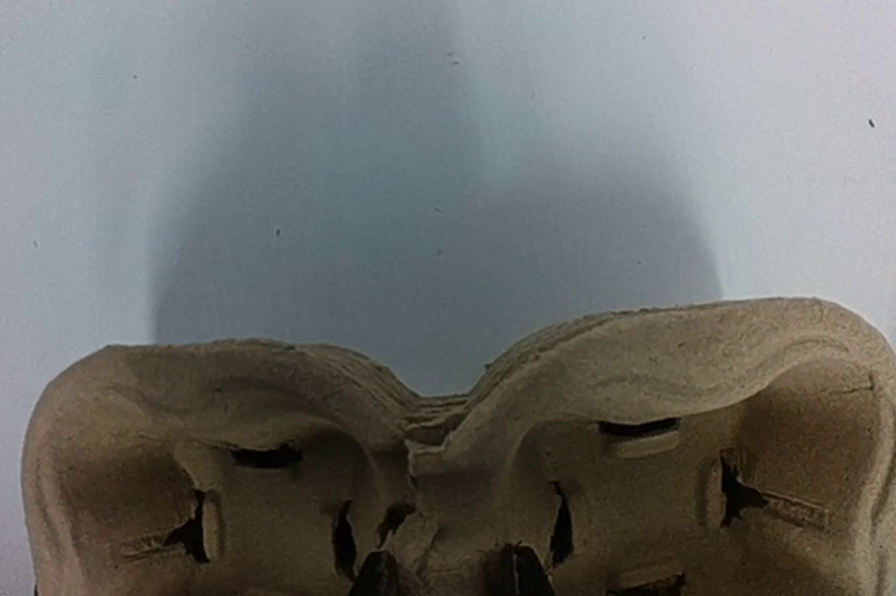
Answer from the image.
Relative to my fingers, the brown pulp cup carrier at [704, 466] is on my right.
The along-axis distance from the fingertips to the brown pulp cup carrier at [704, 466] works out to 4.5 cm.
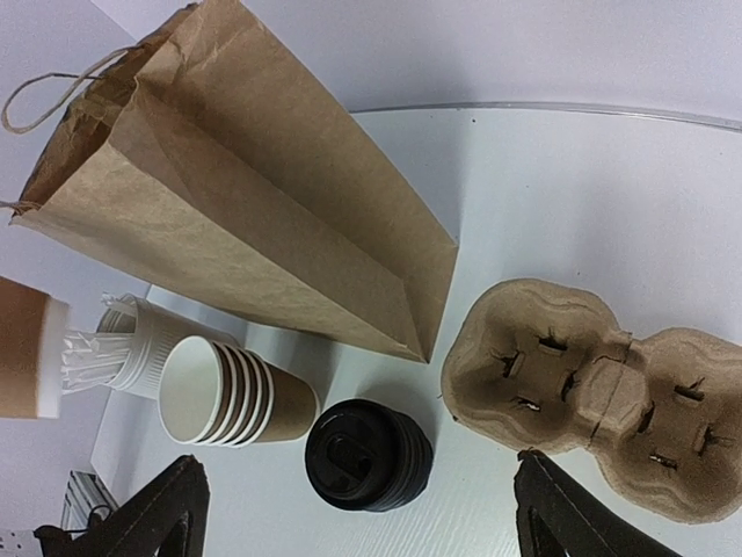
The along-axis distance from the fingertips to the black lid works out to 12.3 cm.
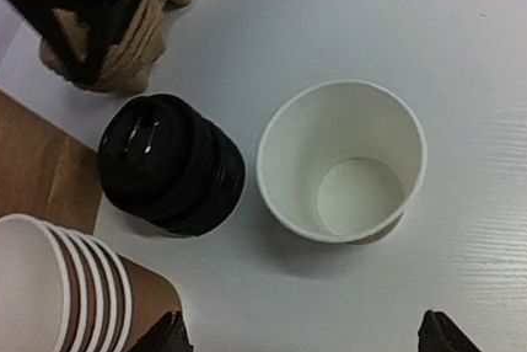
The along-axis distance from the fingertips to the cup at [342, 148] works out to 19.0 cm.
